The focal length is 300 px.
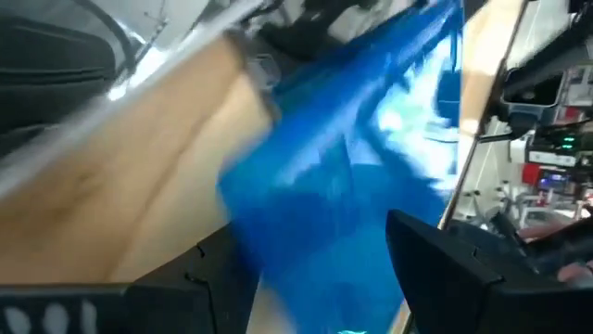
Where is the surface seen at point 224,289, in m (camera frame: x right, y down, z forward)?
(-0.017, 0.026, 0.066)

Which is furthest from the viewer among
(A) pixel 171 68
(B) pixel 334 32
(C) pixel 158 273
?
(B) pixel 334 32

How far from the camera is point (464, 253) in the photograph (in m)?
0.071

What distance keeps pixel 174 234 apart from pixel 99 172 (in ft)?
0.098

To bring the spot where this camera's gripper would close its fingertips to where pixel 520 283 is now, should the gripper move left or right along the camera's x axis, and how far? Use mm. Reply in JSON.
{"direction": "right", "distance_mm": 33}

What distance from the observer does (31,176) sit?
0.067 m

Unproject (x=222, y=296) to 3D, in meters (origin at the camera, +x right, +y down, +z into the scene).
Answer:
(-0.017, 0.028, 0.065)

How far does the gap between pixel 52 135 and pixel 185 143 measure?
0.033m

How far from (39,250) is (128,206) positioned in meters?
0.021

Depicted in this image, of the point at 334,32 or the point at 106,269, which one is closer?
the point at 106,269

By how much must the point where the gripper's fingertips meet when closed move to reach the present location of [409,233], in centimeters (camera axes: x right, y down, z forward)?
(2.2, -0.1, -2.2)

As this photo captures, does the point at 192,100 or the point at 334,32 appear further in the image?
the point at 334,32

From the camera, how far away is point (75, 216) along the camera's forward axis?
0.075 meters

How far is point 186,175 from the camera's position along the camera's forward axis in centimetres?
9.5

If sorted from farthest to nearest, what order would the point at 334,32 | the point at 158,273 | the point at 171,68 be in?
the point at 334,32
the point at 171,68
the point at 158,273

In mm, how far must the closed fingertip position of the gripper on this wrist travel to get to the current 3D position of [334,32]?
86

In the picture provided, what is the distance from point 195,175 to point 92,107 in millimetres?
34

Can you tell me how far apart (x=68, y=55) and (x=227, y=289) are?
0.216 feet

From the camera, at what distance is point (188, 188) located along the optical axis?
96 millimetres

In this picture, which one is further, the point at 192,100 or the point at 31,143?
the point at 192,100

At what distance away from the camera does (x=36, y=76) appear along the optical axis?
6.6 centimetres

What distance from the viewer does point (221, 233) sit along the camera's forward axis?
0.269 ft

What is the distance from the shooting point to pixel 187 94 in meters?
0.091

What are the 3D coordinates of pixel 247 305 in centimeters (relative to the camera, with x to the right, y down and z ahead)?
(-1.5, 3.9, 8.6)

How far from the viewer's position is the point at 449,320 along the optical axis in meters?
0.069

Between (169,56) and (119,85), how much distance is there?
1.6 cm
